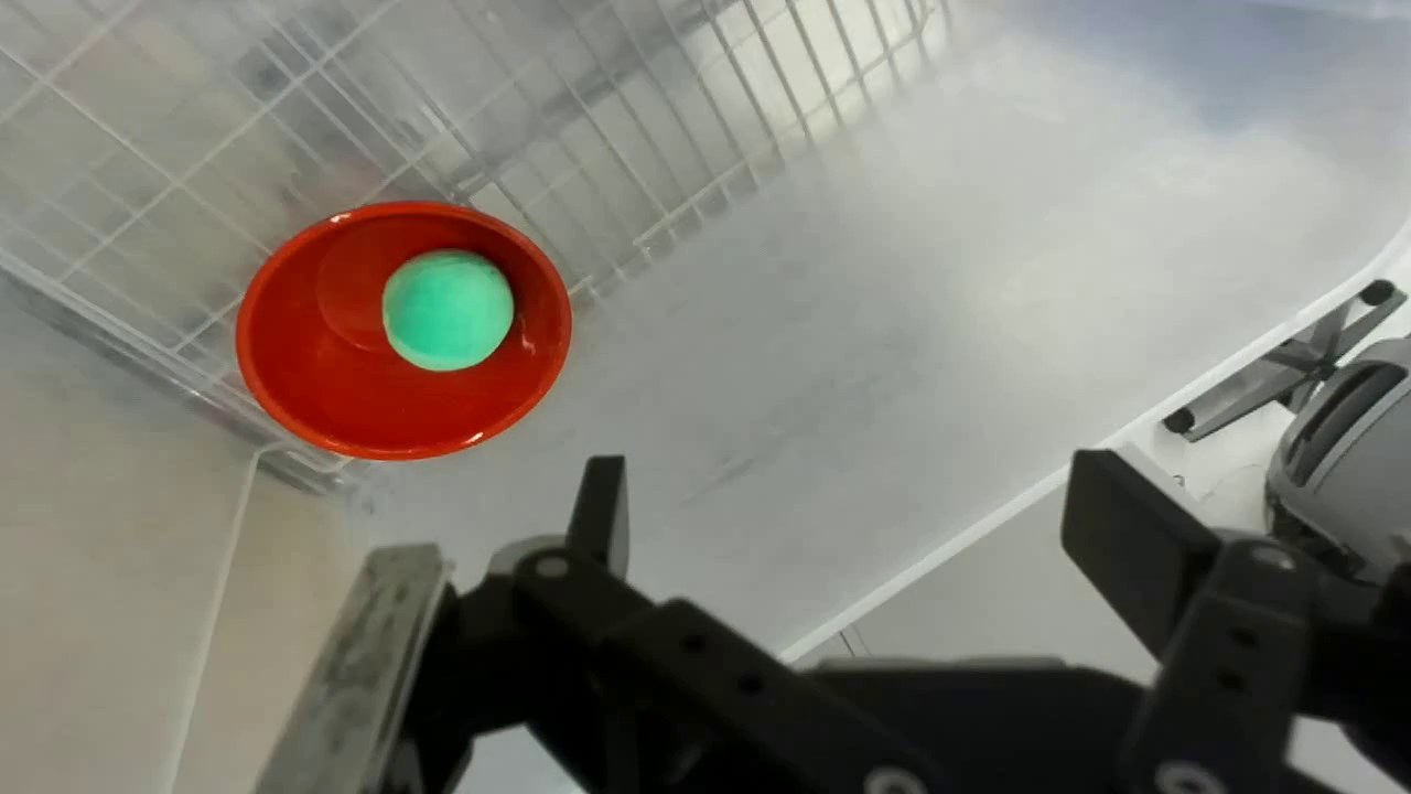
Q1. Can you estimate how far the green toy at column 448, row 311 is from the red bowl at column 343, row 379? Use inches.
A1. Somewhere around 3 in.

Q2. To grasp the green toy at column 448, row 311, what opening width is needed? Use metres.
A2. Probably around 0.06 m.

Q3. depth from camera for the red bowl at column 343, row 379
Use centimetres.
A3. Around 44 cm.

